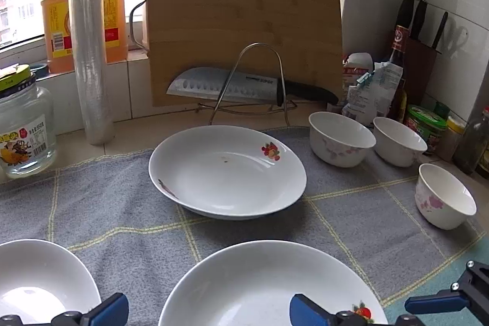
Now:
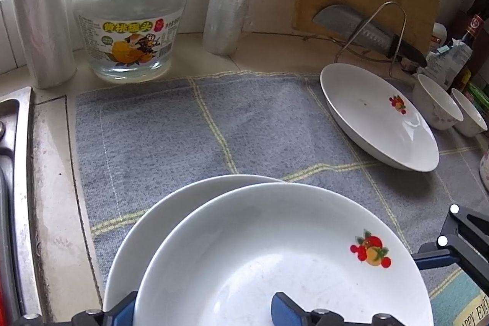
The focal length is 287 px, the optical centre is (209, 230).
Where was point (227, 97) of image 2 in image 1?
[77, 182]
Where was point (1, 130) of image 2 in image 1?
out of view
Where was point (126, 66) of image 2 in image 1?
[14, 165]
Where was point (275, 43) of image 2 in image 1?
[158, 123]
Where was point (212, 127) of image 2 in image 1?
[53, 207]
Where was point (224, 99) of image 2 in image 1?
[74, 183]
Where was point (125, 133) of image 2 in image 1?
out of view
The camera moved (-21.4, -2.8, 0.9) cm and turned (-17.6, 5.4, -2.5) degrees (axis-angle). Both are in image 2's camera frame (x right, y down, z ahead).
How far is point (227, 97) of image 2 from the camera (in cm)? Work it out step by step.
In image 1: (77, 182)
Lens distortion: too large to triangulate
Estimated depth ≈ 27.5 cm
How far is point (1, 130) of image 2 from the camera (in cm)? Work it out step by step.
In image 1: out of view, so can't triangulate
Estimated depth ≈ 22.3 cm
